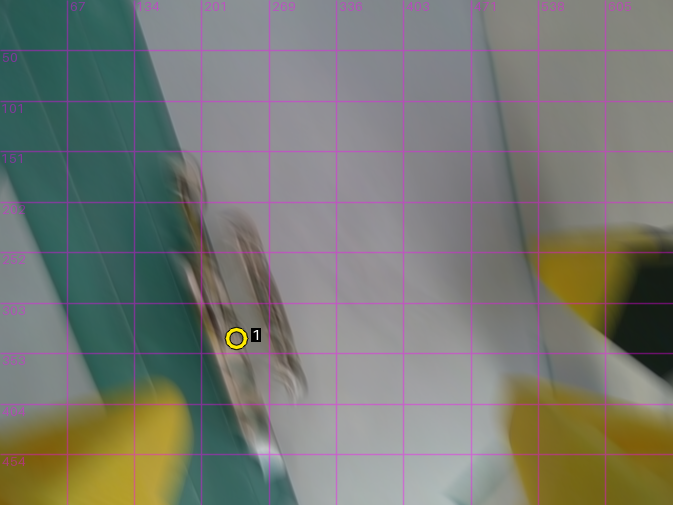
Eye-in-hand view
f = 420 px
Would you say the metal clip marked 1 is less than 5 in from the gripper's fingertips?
Yes
